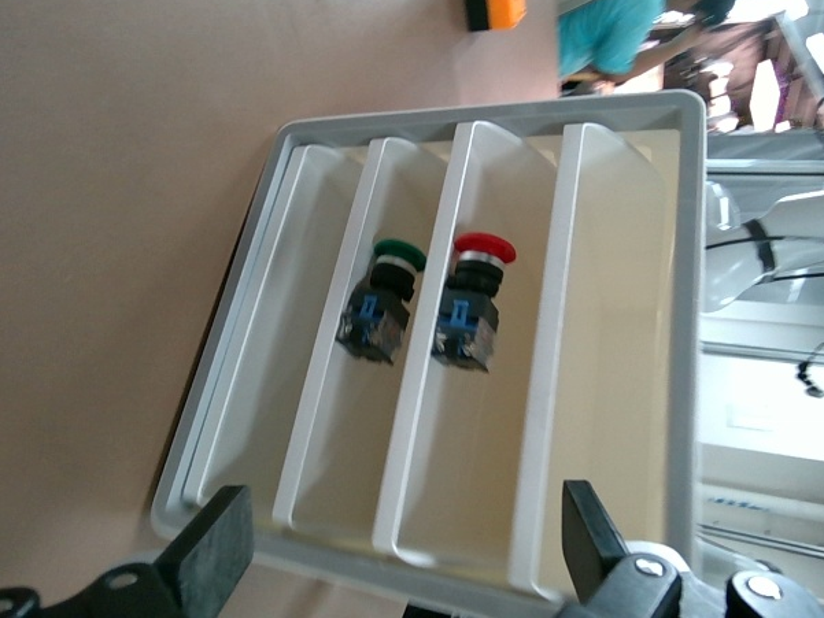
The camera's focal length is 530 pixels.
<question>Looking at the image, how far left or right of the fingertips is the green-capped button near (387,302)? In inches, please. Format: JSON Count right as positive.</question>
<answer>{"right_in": -1.0}</answer>
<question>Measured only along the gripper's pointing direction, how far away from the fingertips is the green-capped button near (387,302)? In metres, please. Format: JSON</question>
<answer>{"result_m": 0.173}</answer>
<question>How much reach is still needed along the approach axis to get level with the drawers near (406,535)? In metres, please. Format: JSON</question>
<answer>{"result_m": 0.098}</answer>
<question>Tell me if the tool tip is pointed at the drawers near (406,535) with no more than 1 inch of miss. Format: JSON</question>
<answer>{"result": false}</answer>
